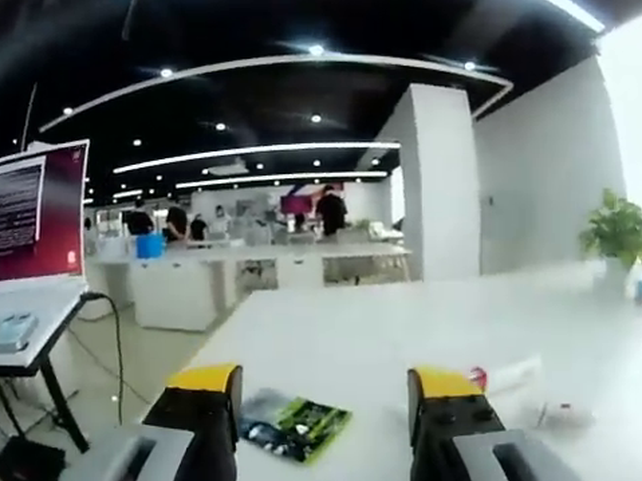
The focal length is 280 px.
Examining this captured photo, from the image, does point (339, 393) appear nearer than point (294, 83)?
Yes

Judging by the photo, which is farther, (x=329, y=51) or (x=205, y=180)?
(x=205, y=180)

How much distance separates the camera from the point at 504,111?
2.645m

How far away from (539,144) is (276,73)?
2.952 m

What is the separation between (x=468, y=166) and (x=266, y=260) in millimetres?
2256

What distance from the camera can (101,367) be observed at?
61.89 inches

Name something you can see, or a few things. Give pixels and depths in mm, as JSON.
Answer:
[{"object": "green-and-black packet", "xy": [295, 424], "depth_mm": 321}]

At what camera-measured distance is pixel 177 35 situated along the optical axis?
1.860 meters

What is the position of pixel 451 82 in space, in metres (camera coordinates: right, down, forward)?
(1.512, -1.855, 2.692)

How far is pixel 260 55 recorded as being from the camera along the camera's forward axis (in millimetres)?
2366

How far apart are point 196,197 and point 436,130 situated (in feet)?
14.587

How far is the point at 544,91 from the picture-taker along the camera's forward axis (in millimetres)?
1894

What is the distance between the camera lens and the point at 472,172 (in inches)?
103.79

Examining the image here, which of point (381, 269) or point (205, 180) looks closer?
point (381, 269)

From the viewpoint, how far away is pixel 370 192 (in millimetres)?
5179

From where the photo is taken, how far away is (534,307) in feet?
2.107

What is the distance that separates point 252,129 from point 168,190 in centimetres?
229.8

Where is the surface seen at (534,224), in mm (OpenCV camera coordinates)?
(2245, -168, 2374)
